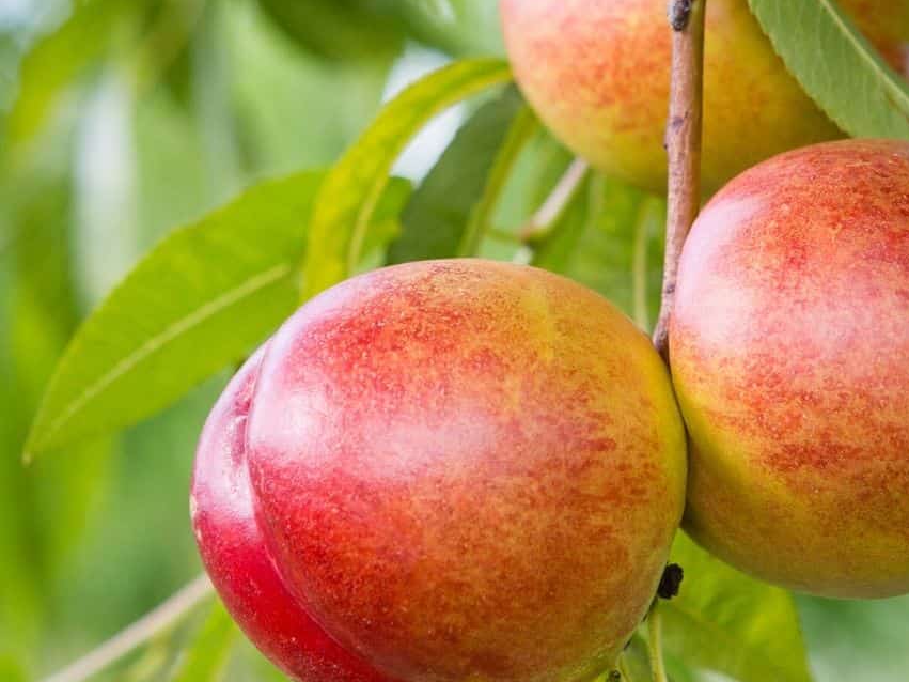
Please determine how far apart the unripe nectarine at pixel (442, 495) and the fruit cluster at pixel (777, 385) are. About 0.046 metres.
